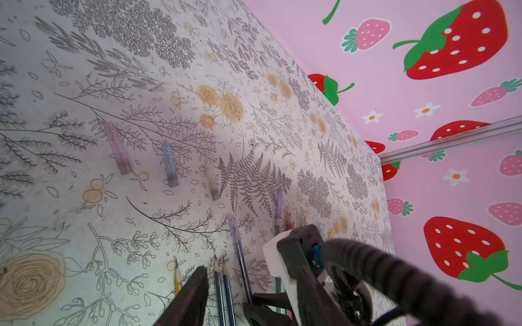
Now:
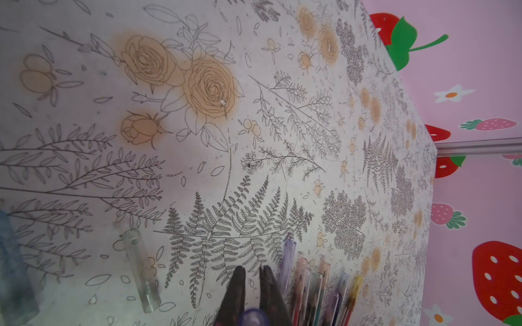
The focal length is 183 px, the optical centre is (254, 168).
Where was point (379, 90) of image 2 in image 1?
[322, 115]
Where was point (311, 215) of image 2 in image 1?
[290, 180]
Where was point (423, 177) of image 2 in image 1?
[372, 176]
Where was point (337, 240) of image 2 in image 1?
[310, 201]
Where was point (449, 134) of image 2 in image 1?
[383, 146]
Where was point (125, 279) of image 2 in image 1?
[204, 185]
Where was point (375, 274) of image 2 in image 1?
[346, 236]
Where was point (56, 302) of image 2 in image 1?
[181, 186]
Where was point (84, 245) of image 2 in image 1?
[189, 165]
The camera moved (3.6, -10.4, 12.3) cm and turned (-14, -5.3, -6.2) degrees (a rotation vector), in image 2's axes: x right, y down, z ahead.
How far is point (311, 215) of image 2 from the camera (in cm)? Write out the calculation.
Match in image 1: (290, 180)
Lens distortion: small
Without the rotation = (290, 180) rotated by (14, 5.3, 6.2) degrees = (309, 140)
Shift in y = 140 − 215 = -75 px
Pixels from centre = 140 − 168 = -28 px
Depth = (focal length × move down − pixels from centre × move ahead) / shift = (183 × (-10.4) − (-28) × 12.3) / (-75) = (-1903.2 − (-344.4)) / (-75) = -1558.8 / (-75) = 20.8 cm
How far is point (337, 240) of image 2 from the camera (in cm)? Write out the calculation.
Match in image 1: (310, 201)
Lens distortion: small
Without the rotation = (310, 201) rotated by (14, 5.3, 6.2) degrees = (326, 163)
Shift in y = 163 − 240 = -77 px
Pixels from centre = 163 − 168 = -5 px
Depth = (focal length × move down − pixels from centre × move ahead) / shift = (183 × (-10.4) − (-5) × 12.3) / (-77) = (-1903.2 − (-61.5)) / (-77) = -1841.7 / (-77) = 23.9 cm
